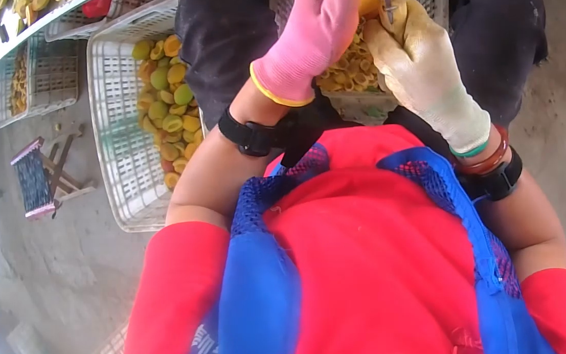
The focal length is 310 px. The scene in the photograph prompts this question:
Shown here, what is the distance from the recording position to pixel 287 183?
0.352 m

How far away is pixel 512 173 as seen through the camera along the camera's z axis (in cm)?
24.3

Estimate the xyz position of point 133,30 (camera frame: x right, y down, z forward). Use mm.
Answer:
(-450, -399, 745)

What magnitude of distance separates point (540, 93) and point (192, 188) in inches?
37.86

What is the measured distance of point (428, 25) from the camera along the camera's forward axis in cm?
21.4

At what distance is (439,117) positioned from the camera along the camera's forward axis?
240mm

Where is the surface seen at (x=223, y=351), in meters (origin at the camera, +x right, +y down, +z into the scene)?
(-0.041, 0.098, 0.160)

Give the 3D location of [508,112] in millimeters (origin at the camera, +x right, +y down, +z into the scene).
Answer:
(314, -100, 356)

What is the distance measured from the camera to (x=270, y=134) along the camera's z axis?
1.009 feet

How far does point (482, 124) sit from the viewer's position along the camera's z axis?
0.771 feet

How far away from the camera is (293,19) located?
0.774 ft

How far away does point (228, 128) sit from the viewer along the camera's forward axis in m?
0.305

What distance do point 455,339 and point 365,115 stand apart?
0.717m

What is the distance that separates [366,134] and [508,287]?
27.2 centimetres

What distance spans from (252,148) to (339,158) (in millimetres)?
127

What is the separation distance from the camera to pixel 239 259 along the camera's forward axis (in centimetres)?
21.0

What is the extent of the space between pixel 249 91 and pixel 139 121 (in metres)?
0.720
